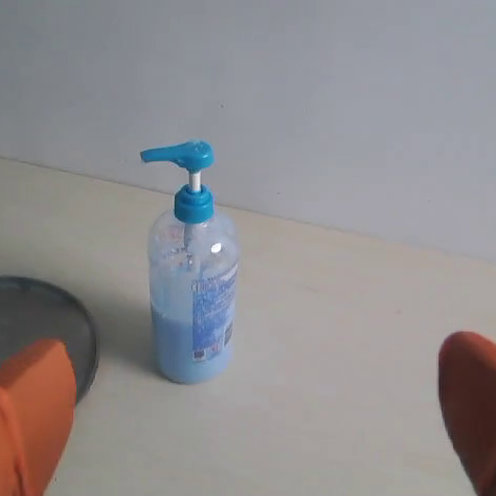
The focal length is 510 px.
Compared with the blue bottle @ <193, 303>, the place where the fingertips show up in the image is lower.
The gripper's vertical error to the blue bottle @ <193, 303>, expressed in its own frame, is 16 cm down.
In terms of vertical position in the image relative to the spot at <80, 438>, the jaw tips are further up.
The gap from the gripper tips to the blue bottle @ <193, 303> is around 36 cm.
